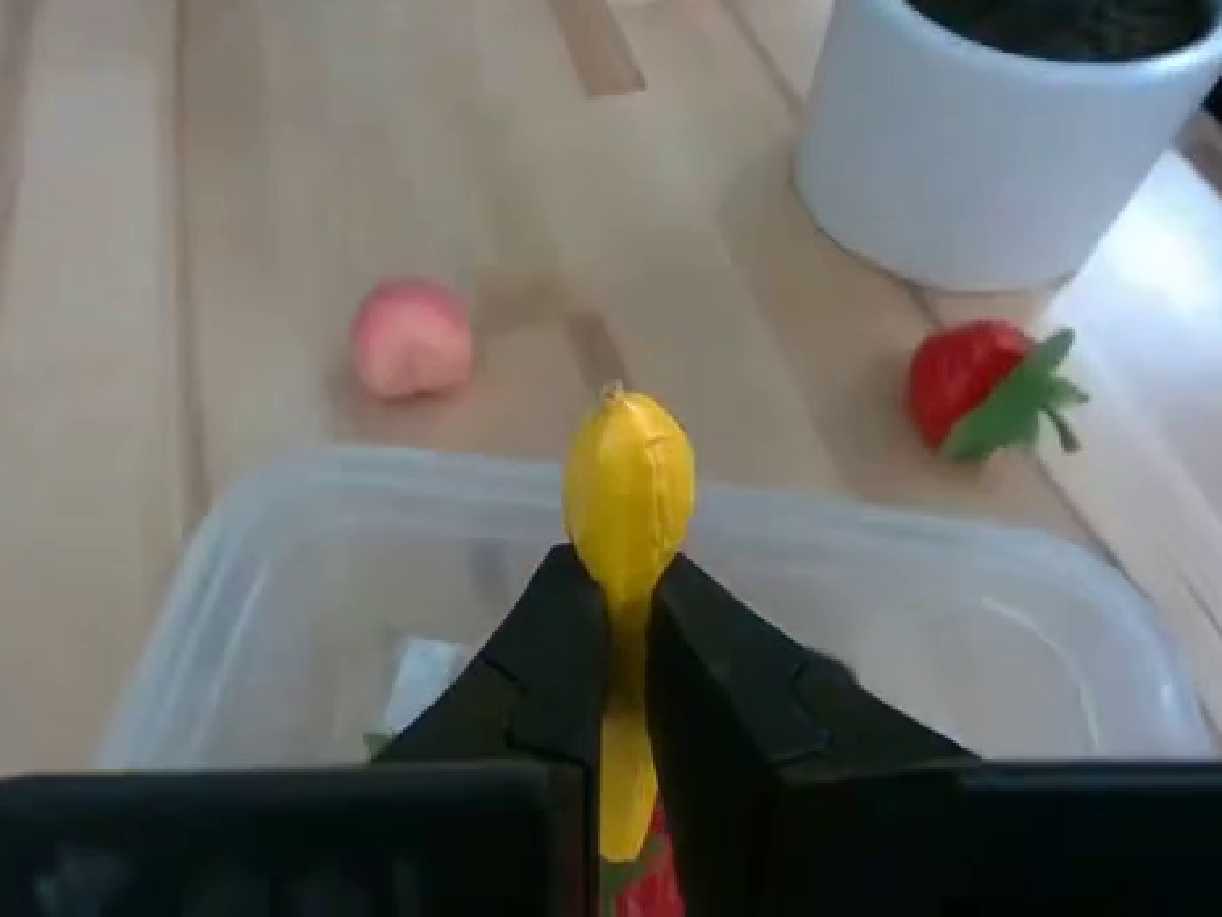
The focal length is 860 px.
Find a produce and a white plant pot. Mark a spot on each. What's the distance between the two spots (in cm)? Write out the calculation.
Produce: pixel (986, 386), depth: about 20.9 cm
White plant pot: pixel (978, 154), depth: about 21.9 cm
Difference across the image: about 6.0 cm
Depth difference = 21.9 - 20.9 = 1.0 cm
Total distance = sqrt(difference across the image^2 + depth difference^2) = sqrt(6.0^2 + 1.0^2) = 6.1 cm
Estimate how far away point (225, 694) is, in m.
0.154
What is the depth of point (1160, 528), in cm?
21.5
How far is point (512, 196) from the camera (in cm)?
28.2
